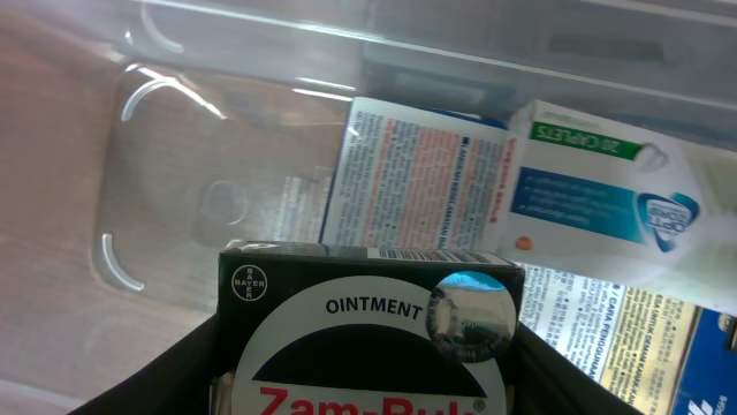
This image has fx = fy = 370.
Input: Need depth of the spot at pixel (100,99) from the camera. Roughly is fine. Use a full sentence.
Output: The distance between the lens and the spot at pixel (100,99) is 0.17 meters.
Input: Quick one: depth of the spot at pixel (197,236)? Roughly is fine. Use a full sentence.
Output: Measured from the camera, the spot at pixel (197,236) is 0.17 meters away.
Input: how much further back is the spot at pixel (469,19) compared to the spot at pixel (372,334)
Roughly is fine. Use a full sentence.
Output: From the viewpoint, the spot at pixel (469,19) is farther than the spot at pixel (372,334) by approximately 0.09 meters.
